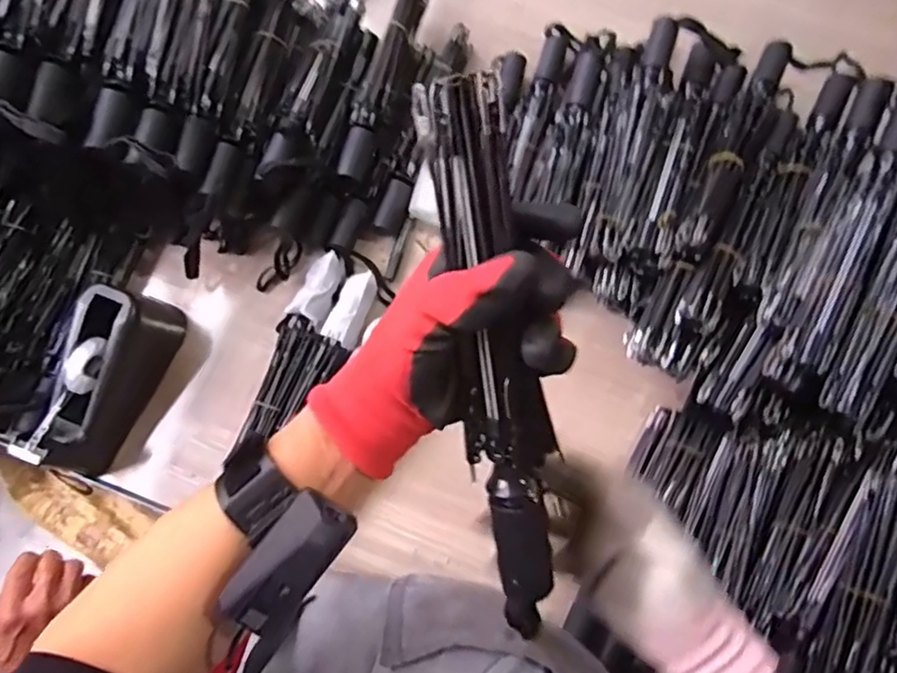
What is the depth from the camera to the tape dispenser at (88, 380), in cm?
66.1
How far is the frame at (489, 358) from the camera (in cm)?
31.9
